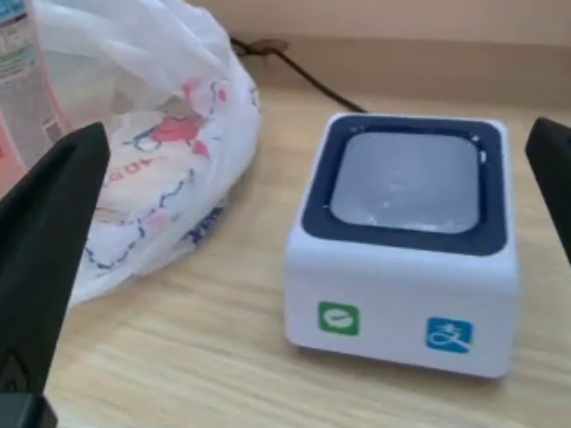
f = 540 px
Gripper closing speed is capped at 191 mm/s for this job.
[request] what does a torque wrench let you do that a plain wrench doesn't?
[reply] It lets you tighten a fastener to a specific torque.
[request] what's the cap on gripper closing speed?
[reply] The gripper closing speed is capped at 191 mm/s.
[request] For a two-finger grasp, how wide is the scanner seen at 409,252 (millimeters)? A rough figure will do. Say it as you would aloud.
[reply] eighty-nine millimetres
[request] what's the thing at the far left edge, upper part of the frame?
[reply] It looks like a clear, pinkish plastic bottle with a label.
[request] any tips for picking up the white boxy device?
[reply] Grip the sides gently, avoid the top window.
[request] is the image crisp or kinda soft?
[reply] It's a bit soft and blurry, with fine detail lost.
